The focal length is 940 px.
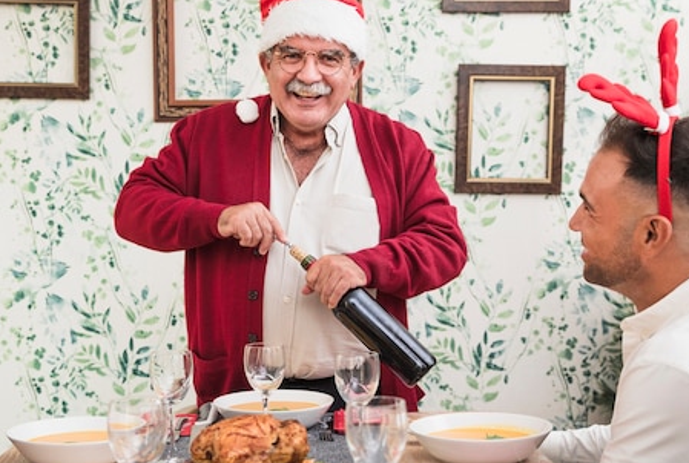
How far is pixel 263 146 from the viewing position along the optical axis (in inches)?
97.6

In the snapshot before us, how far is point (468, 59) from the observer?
339cm

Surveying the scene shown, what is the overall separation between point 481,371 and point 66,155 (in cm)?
171

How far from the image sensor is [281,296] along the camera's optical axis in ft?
7.63

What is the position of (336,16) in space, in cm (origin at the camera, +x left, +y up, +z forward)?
(2, 57, 251)

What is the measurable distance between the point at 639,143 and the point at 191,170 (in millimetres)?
1199

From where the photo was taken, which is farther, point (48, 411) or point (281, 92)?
point (48, 411)

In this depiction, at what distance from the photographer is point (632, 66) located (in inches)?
135

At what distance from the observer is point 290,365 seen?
7.56 ft

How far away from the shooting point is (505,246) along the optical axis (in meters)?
3.44

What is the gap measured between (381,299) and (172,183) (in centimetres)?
64

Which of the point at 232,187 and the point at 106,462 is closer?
the point at 106,462

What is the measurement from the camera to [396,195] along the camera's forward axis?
248 centimetres

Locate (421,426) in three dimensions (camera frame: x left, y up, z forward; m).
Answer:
(-0.15, -0.38, 1.80)

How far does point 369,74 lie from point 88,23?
3.34ft

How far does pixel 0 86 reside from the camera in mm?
3328

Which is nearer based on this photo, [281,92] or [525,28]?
[281,92]

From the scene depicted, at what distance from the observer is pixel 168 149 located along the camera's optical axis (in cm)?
253

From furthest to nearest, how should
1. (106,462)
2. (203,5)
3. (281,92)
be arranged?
(203,5) → (281,92) → (106,462)

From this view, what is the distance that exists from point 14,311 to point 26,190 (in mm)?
450

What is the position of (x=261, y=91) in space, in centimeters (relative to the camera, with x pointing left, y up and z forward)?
(30, 50, 337)

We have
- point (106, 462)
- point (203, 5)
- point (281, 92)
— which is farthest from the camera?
point (203, 5)

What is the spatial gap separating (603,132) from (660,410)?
702mm
